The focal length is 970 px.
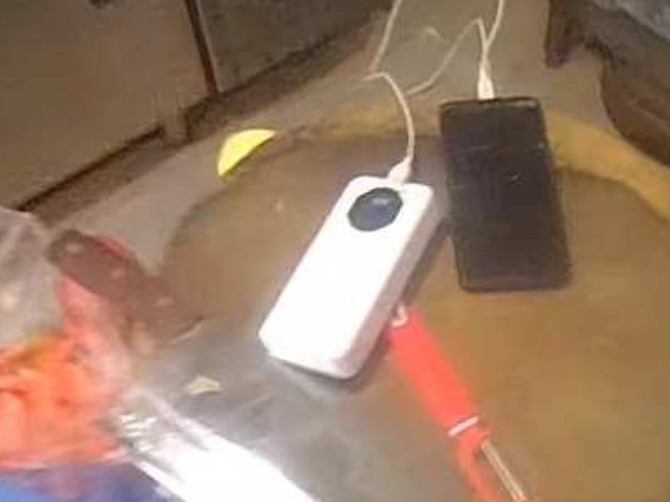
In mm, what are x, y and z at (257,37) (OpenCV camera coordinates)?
(-139, -385, 1803)

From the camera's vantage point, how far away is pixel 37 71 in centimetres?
164.9

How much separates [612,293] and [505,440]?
5.24 inches

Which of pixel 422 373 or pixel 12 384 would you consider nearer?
pixel 422 373

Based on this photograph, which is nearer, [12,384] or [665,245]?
[665,245]

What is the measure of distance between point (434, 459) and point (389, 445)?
0.031m

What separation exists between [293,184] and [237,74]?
1.137 metres

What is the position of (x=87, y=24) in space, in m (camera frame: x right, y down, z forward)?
(-0.402, -0.369, 1.638)

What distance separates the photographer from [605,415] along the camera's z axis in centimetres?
61.7

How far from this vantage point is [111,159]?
1791 mm

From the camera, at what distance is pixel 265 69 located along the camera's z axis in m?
1.864

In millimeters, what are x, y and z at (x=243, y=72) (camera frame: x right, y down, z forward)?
(-167, -329, 1839)

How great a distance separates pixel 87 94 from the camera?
5.571 ft

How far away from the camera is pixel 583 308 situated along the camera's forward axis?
2.172 ft

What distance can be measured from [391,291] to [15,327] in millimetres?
346

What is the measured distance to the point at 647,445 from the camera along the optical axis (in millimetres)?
600

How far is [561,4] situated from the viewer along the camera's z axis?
1.963 meters

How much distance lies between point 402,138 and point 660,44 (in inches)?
47.88

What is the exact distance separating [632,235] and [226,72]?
1244mm

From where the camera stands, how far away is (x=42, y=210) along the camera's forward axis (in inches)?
68.87
